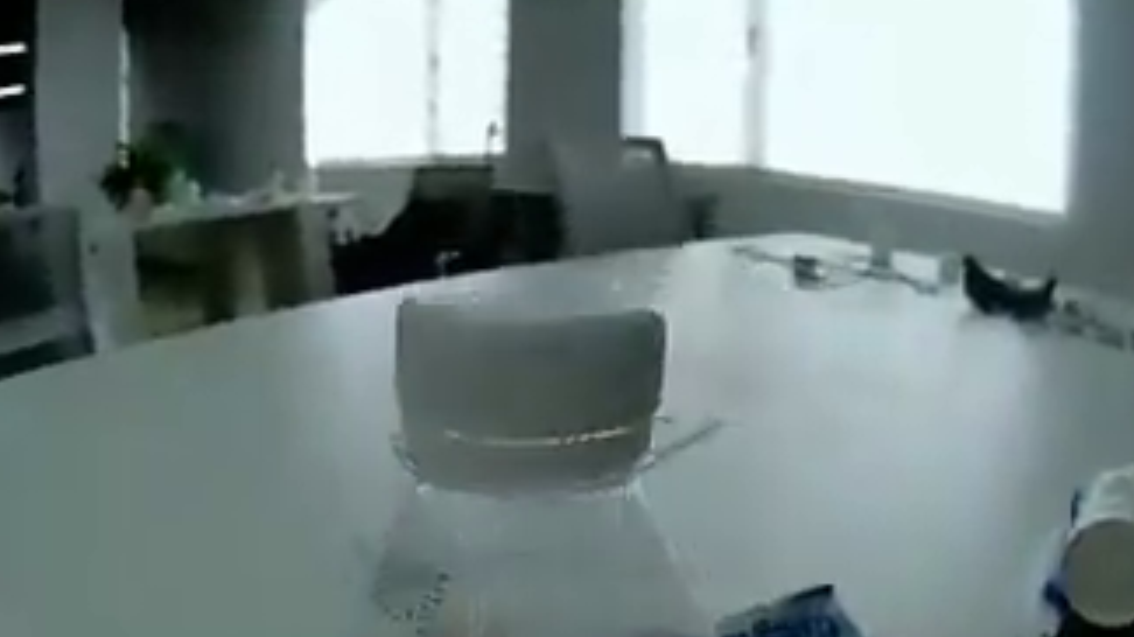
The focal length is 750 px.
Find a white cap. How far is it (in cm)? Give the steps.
Pixel: (509, 397)
Edge pixels: (523, 487), (531, 315)
Size in pixels = sqrt((531 - 523)^2 + (487 - 315)^2) = 172 px
Physical size: about 1.8 cm
Distance = focal length * physical size / size in pixels = 750 * 1.8 / 172 = 7.8 cm
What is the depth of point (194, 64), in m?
4.968
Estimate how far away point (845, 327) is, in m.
0.872
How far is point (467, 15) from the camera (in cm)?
326.2
